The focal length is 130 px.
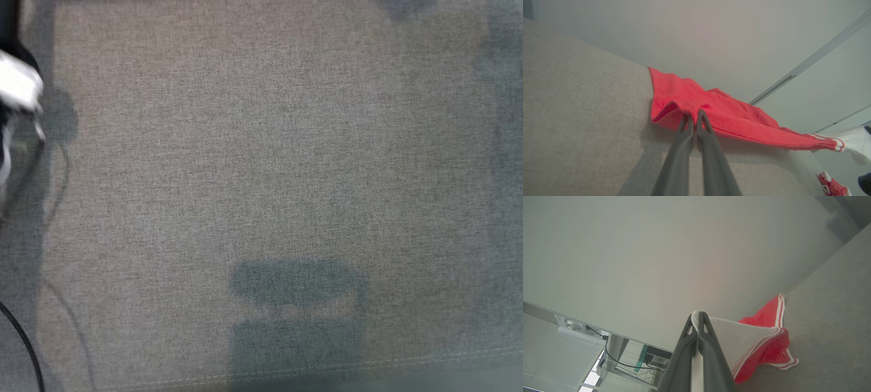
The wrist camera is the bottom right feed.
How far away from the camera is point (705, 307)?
539mm

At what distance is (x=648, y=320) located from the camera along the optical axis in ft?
2.05

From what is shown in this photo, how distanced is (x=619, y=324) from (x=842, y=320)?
0.77 m

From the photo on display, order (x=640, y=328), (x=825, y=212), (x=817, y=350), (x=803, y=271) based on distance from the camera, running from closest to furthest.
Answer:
(x=817, y=350) < (x=825, y=212) < (x=803, y=271) < (x=640, y=328)

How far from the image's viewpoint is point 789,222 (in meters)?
0.34

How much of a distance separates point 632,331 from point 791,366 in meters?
0.68

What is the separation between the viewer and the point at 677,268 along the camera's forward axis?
0.46 meters

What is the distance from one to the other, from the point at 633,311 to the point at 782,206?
0.64m

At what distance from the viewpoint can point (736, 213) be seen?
34.8 cm

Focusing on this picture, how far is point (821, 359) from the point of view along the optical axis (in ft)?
0.56

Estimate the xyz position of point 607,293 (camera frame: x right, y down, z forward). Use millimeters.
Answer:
(-373, 0, 558)

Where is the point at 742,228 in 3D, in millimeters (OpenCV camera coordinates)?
(126, -179, 364)

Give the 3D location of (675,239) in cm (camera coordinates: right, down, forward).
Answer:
(-6.4, -16.6, 40.7)

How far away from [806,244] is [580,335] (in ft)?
4.80

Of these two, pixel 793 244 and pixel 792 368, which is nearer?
pixel 792 368

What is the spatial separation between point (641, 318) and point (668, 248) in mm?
365

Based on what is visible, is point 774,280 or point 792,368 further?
point 774,280

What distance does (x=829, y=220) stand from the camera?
0.32 metres

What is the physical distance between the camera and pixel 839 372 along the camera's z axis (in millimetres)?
145

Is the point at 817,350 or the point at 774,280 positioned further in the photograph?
the point at 774,280

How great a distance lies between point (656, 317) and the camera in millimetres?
605

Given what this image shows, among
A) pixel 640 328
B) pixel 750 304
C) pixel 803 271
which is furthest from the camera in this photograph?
pixel 640 328

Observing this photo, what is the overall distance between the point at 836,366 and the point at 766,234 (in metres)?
0.33
